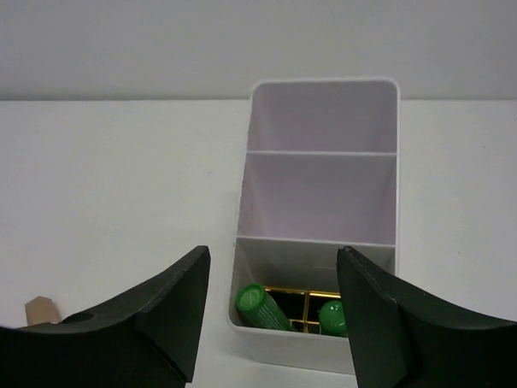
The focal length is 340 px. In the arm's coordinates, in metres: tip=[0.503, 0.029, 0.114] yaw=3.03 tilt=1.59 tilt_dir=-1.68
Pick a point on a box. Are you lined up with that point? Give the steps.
Box: pixel (320, 126)
Going straight down, the gripper lands at: (292, 330)
Gap right in the image ≈ 0.031 m
Gap up in the image ≈ 0.126 m
Image right, in the arm's axes = (cos(yaw), sin(yaw)) = (cos(3.03), sin(3.03)) = (-0.994, 0.111)
Image up, in the arm's axes = (-sin(yaw), cos(yaw)) = (-0.111, -0.994)
Move = gap right × image right + gap up × image up = 0.031 × (-0.994, 0.111) + 0.126 × (-0.111, -0.994) = (-0.045, -0.122) m
New position = tip + move = (0.503, 0.029) + (-0.045, -0.122) = (0.458, -0.093) m
Length of the move = √((-0.045)² + (-0.122)²) = 0.130 m
Lined up (within 0.02 m)? 0.130 ≥ 0.02, so no
